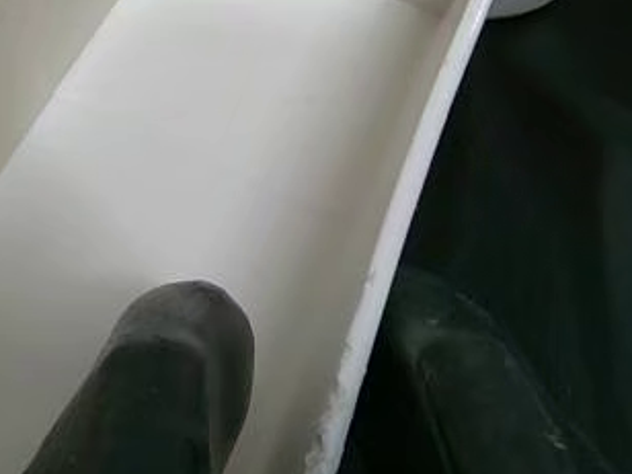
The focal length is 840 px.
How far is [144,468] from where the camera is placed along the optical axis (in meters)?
0.06

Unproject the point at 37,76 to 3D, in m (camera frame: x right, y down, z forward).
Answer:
(-0.050, -0.029, 0.146)

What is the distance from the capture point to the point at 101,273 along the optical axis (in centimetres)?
13.4

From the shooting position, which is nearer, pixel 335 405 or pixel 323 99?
pixel 335 405

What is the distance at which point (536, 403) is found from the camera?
2.76 inches

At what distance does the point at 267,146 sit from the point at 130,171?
0.084 feet

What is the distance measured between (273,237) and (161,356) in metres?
0.07

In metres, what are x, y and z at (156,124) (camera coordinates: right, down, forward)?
(-0.030, -0.021, 0.156)

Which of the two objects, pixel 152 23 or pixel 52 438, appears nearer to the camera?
pixel 52 438

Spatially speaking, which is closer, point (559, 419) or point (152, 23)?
point (559, 419)

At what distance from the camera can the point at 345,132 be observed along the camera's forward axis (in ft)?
0.51

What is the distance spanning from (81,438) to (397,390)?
0.03 m

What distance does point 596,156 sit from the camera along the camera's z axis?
18.9 cm

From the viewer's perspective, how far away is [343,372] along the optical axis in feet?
0.24

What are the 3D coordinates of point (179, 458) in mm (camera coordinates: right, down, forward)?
(-10, 17, 62)

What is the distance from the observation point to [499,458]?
6.3cm

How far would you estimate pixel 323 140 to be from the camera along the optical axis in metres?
0.15

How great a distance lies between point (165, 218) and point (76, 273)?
0.73 inches

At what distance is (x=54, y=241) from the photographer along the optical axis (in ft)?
0.45

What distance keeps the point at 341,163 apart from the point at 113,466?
9.4cm
